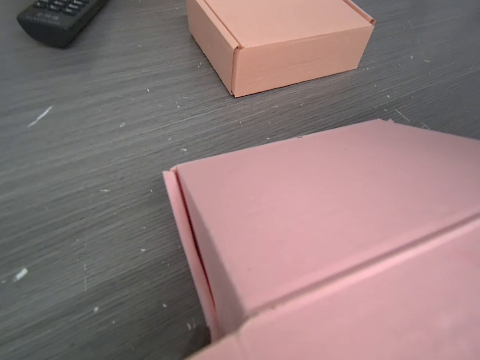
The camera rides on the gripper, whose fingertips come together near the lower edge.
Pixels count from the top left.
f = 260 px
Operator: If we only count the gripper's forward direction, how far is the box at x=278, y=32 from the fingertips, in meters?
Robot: Around 0.189 m to go.
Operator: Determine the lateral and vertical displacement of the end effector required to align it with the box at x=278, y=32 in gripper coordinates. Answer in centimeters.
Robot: Shift 3.9 cm to the right and 10.2 cm up.
